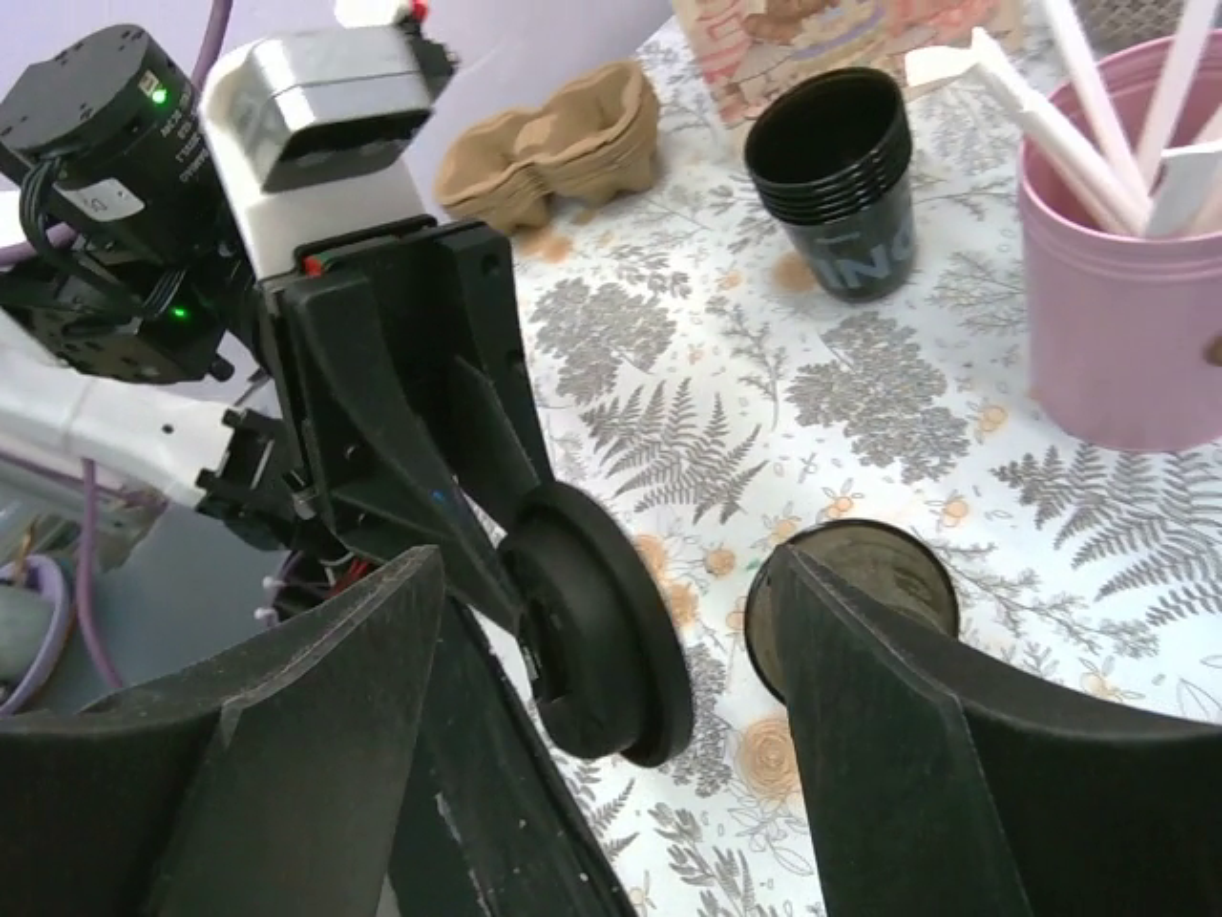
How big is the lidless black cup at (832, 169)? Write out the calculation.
Real size ≈ 13.5 cm
Edge pixels: (813, 79), (860, 301)
Size in the image = √((860 − 813)² + (301 − 79)²) = 227 px
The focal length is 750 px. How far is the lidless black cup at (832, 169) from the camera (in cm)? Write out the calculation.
Depth = focal length × real size / size in the image = 750 × 13.5 / 227 = 44.6 cm
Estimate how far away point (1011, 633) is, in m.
0.365
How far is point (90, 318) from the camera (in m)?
0.298
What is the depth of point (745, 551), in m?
0.454
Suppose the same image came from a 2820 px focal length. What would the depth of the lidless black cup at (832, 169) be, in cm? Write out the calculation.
Depth = focal length × real size / size in the image = 2820 × 13.5 / 227 = 167.7 cm
